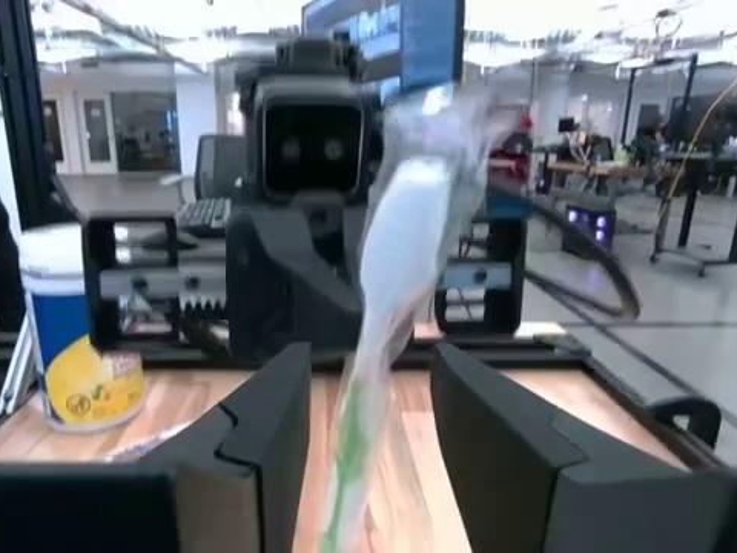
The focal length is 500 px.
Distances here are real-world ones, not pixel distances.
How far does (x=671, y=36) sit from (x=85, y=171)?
6232 mm

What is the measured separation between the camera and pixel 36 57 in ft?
1.82

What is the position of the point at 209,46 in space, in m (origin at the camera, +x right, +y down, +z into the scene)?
(-1.625, -2.341, 4.939)

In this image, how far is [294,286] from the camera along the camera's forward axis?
0.521 ft

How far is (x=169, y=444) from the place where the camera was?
0.201ft

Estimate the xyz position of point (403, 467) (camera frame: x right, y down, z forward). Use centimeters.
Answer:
(3.3, 18.9, 49.5)

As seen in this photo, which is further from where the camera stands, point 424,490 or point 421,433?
point 421,433

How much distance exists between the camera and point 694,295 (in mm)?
3908

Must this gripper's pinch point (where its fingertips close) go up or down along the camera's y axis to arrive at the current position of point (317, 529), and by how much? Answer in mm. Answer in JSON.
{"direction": "down", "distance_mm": 191}

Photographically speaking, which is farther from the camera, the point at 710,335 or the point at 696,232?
the point at 696,232

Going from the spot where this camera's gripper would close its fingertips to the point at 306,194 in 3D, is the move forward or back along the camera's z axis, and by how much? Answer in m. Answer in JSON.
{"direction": "forward", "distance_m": 0.109}

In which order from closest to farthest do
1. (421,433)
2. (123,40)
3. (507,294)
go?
(507,294), (421,433), (123,40)

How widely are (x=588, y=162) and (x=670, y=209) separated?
2.975 feet

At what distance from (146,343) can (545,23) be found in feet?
20.32

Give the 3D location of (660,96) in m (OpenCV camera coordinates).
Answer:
(2.919, -1.811, 5.250)

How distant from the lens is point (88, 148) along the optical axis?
4926 mm

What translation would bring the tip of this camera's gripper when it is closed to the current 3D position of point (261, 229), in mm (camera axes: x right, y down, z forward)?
(-40, -36, 69)

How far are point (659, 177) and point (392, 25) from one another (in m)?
4.79

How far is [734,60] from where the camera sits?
205.31 inches

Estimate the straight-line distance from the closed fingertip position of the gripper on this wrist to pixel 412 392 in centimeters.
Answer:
54.9

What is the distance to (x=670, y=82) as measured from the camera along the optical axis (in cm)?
519.5

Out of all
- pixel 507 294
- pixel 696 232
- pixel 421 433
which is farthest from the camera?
pixel 696 232

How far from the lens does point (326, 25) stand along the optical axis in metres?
1.28

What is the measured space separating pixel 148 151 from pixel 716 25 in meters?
5.83

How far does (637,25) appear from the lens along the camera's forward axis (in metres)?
5.43

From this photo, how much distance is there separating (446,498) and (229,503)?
1.488 feet

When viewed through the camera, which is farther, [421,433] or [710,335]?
[710,335]
